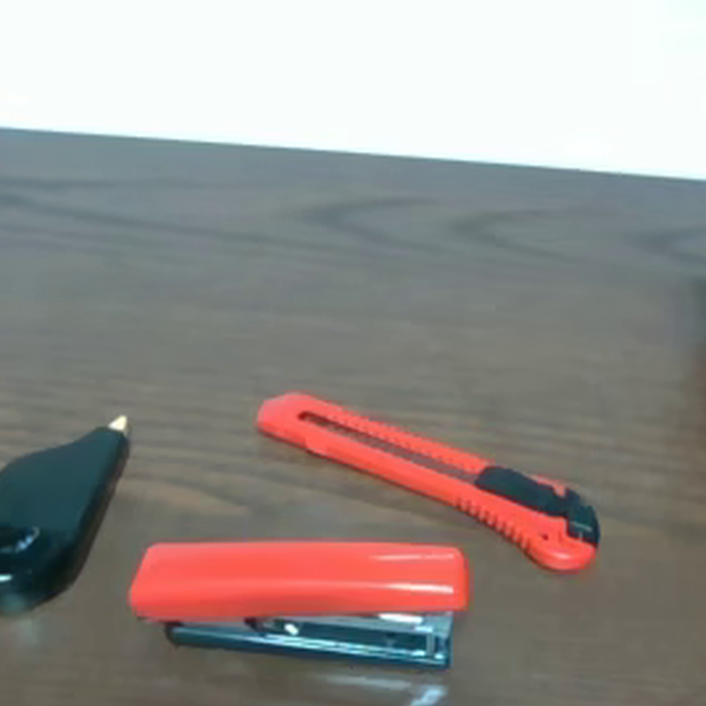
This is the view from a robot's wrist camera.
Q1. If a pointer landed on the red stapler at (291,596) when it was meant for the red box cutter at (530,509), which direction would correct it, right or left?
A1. right

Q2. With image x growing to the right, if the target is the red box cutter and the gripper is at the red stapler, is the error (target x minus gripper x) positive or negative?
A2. positive

